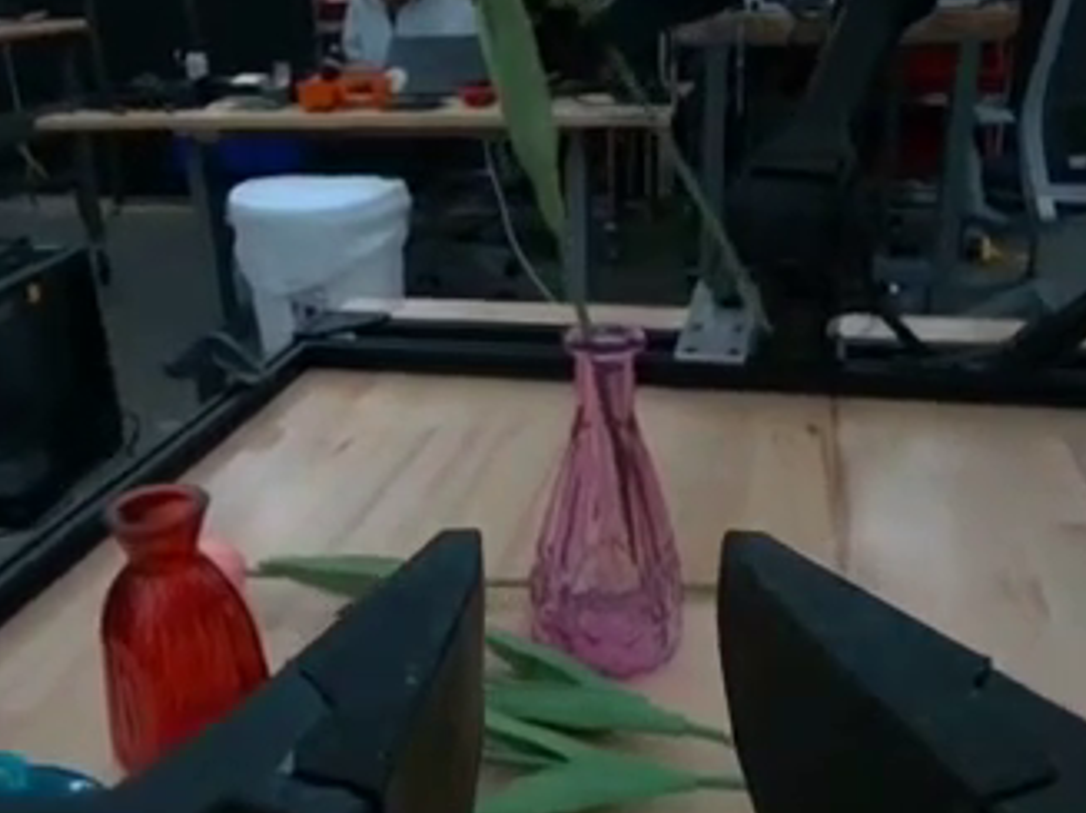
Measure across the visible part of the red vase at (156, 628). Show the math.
Actual span ≈ 5.2 cm
Edges: (105, 635), (250, 617)
Apparent span = sqrt((250 - 105)^2 + (635 - 617)^2) = 146 px
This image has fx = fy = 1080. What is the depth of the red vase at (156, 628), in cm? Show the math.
Depth = focal length * actual span / apparent span = 1080 * 5.2 / 146 = 38.5 cm
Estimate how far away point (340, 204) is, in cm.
257.8
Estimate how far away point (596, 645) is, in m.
0.453
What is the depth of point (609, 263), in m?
3.636
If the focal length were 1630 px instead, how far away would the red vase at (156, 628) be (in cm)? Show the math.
Depth = focal length * actual span / apparent span = 1630 * 5.2 / 146 = 58.1 cm
